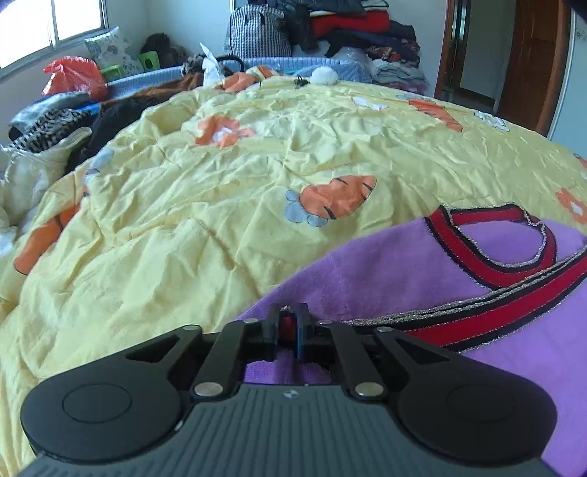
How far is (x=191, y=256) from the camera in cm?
18.8

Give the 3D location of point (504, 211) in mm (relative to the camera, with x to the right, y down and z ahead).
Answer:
(231, -37, 224)

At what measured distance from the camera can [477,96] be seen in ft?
9.136

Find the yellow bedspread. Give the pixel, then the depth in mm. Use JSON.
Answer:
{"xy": [219, 228], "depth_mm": 209}

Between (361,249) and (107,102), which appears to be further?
(107,102)

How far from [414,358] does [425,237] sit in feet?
0.470

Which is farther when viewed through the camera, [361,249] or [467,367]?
[361,249]

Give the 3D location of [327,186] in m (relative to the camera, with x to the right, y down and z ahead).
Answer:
(0.035, -0.056, 0.248)

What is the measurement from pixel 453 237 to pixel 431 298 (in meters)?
0.065

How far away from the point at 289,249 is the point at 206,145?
0.644ft

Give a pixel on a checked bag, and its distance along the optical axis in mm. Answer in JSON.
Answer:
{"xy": [256, 33], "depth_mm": 1260}

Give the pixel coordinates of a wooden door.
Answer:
[531, 59]

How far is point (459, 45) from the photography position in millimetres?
2465

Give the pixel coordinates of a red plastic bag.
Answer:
(73, 75)

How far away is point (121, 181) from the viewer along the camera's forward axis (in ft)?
0.825

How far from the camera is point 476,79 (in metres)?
2.641

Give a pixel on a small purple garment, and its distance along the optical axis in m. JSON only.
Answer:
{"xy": [385, 271], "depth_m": 0.179}

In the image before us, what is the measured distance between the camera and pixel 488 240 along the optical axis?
0.193 metres

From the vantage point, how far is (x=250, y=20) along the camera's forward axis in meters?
1.206

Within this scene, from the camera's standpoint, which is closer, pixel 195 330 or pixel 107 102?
pixel 195 330

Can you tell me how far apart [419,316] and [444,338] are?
0.022m

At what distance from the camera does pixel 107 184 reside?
0.236 metres
